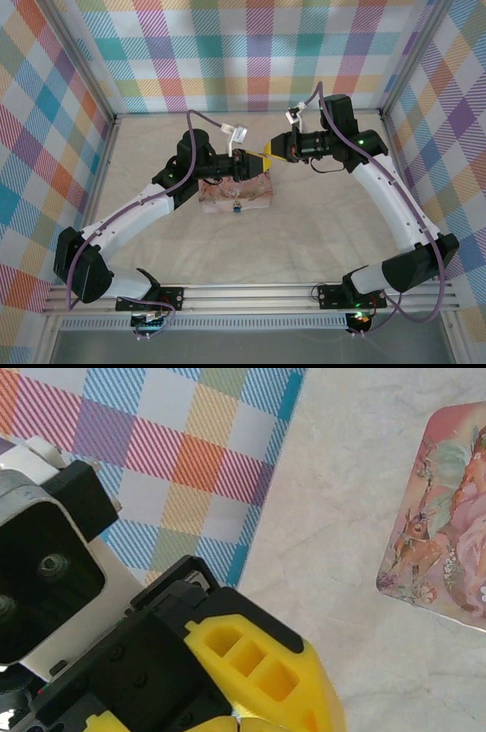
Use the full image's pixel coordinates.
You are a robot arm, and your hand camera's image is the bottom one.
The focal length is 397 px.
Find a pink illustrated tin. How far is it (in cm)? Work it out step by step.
Position in the image: (477, 527)
Edge pixels: (467, 403), (467, 624)
Size in pixels = 624 - 403 = 221 px
True size ~ 18.8 cm
Distance from the camera = focal length * true size / size in pixels = 397 * 18.8 / 221 = 33.8 cm
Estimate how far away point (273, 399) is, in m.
0.759
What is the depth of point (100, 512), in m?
0.127
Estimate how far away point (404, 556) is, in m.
0.369
